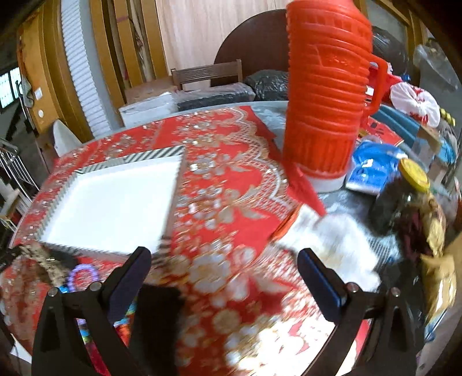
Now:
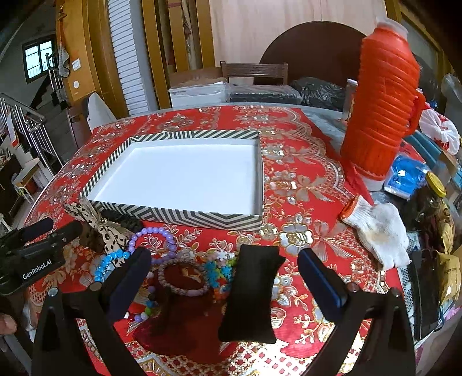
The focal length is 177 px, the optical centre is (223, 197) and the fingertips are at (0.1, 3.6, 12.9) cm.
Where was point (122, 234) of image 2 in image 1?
[63, 271]
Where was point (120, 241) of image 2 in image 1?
[61, 277]
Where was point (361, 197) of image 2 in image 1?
[305, 208]
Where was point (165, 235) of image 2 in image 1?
[92, 271]
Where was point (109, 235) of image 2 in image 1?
[54, 273]
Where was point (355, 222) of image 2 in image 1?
[292, 244]
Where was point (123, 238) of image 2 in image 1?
[63, 275]
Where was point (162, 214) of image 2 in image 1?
[87, 253]
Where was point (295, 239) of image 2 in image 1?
[207, 273]
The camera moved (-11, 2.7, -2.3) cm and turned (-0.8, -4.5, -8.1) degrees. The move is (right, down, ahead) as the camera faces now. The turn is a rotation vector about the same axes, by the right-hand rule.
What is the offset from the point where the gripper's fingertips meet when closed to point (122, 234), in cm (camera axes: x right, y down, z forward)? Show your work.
Same point in image 1: (63, 271)
Lens distortion: too large to triangulate
Depth ~ 21.2 cm
Right of the camera ~ -13.8 cm
Down from the camera ~ 5.0 cm
Offset = (right, down, depth) - fingertips = (-13.8, 5.0, 21.2) - (0.1, 3.6, 12.9) = (-13.9, 1.4, 8.3) cm
Between the fingers? no
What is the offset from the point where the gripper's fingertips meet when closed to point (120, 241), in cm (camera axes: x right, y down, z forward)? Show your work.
Same point in image 1: (61, 277)
Lens distortion: too large to triangulate
Depth ~ 20.6 cm
Right of the camera ~ -14.0 cm
Down from the camera ~ 5.8 cm
Offset = (right, down, depth) - fingertips = (-14.0, 5.8, 20.6) - (0.1, 3.6, 12.9) = (-14.1, 2.2, 7.7) cm
Between the fingers? no
